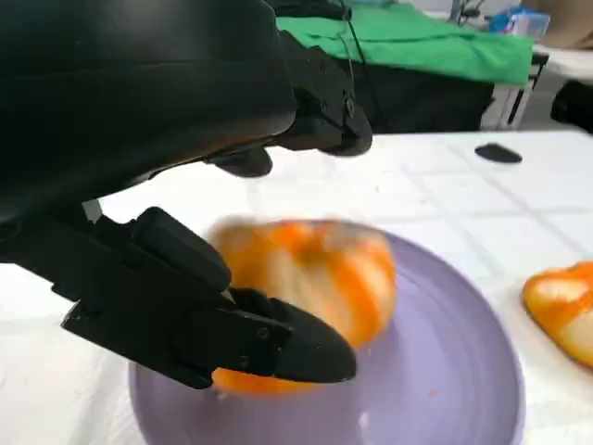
which is nearer, the spot at pixel x=482, y=155 or the plate seen at x=445, y=380

The plate seen at x=445, y=380, I think.

camera to the spot at pixel x=577, y=320 distance pls
In millimetres, please.

It's 207 mm away.

what depth is the spot at pixel x=547, y=204 at
In millimetres, please.

It's about 373 mm away.

